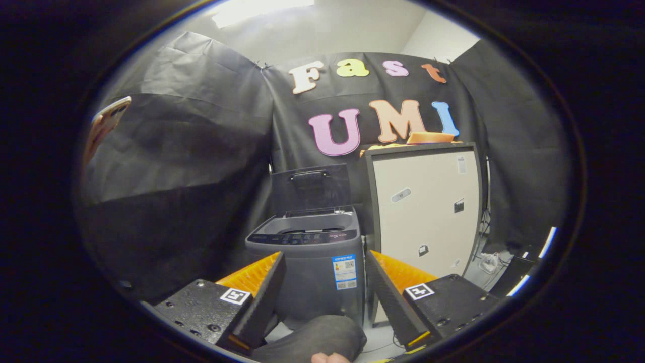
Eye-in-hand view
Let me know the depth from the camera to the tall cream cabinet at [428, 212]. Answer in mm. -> 374 mm.
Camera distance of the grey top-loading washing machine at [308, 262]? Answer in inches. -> 15.7 in.
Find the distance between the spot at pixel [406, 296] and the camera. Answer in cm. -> 6.3 cm.
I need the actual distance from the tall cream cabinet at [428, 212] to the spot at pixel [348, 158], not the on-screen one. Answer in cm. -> 62.1 cm.
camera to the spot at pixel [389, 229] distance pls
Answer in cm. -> 39.1 cm.
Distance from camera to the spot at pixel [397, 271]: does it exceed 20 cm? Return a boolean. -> False
